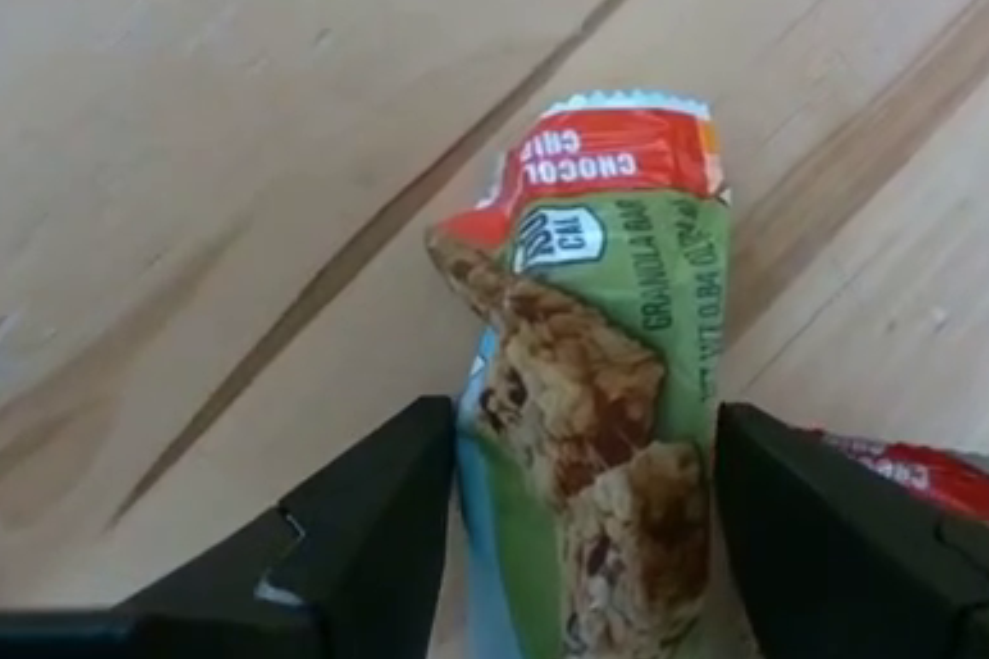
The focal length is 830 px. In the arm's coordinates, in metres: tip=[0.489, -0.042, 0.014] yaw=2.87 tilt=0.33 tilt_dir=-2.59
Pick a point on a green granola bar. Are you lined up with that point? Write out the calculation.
Green granola bar: at (595, 426)
Where the gripper would land: (583, 437)
Error right in the picture ≈ -0.004 m
Error up in the picture ≈ 0.006 m
Picture right, in the arm's axes = (cos(yaw), sin(yaw)) = (cos(2.87), sin(2.87)) = (-0.963, 0.268)
Picture up, in the arm's axes = (-sin(yaw), cos(yaw)) = (-0.268, -0.963)
Move = error right × picture right + error up × picture up = -0.004 × (-0.963, 0.268) + 0.006 × (-0.268, -0.963) = (0.002, -0.007) m
New position = tip + move = (0.489, -0.042) + (0.002, -0.007) = (0.491, -0.049) m
Distance to move = √(0.002² + (-0.007)²) = 0.007 m
Lined up (within 0.02 m)? 0.007 < 0.02, so yes
